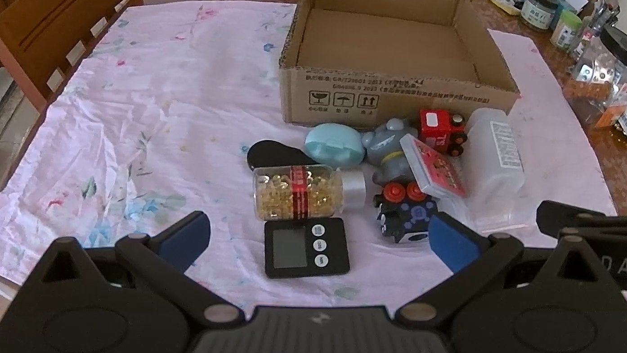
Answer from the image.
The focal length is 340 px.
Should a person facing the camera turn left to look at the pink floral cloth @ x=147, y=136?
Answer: No.
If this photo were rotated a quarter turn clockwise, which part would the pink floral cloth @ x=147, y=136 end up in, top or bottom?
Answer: Top.
